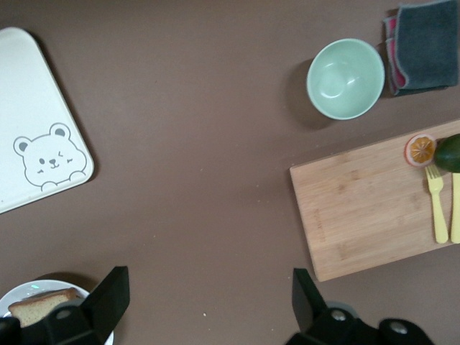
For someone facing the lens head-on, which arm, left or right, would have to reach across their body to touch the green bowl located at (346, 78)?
right
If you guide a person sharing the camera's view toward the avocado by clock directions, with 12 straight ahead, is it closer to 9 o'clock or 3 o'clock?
3 o'clock
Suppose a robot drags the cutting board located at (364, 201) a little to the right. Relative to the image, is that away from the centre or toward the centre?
away from the centre
